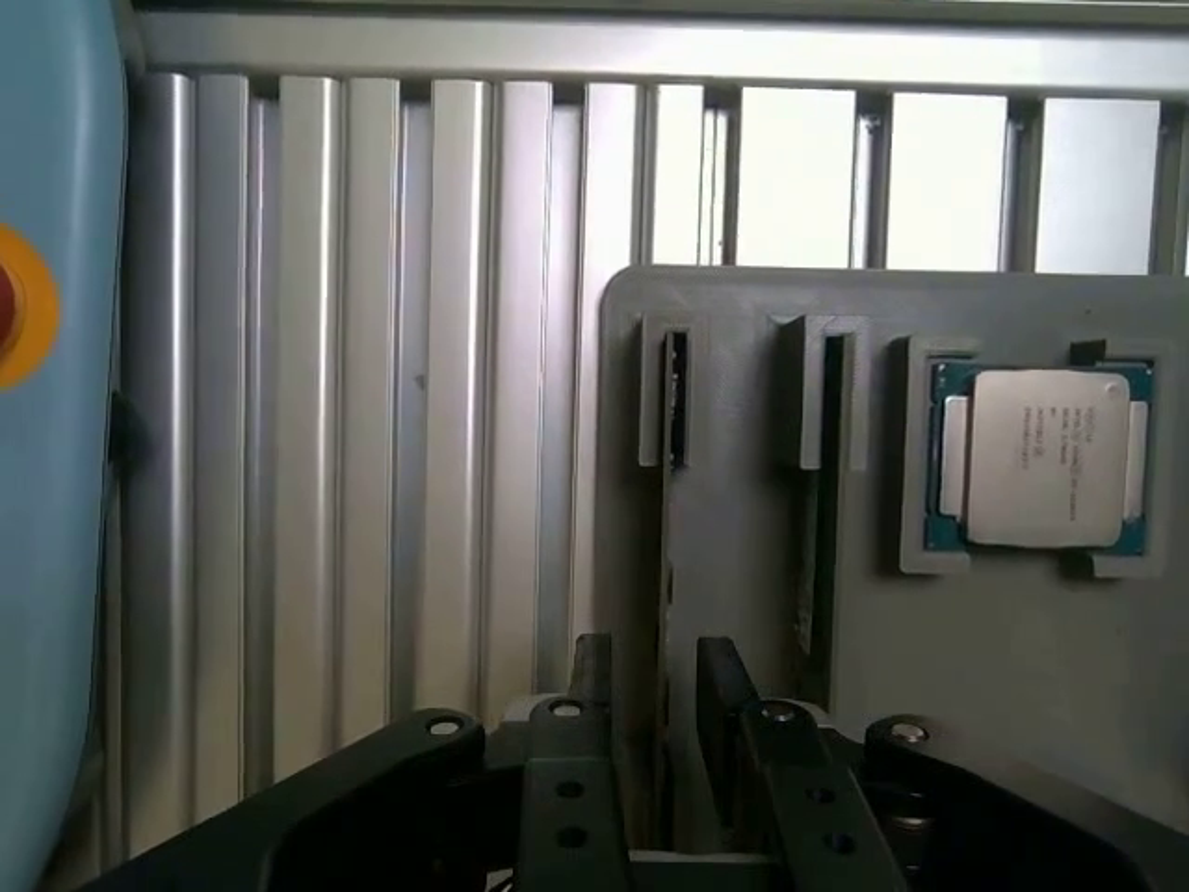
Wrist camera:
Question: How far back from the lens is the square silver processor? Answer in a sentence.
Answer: I'd say 0.172 m.

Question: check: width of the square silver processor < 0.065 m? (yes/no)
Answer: Yes.

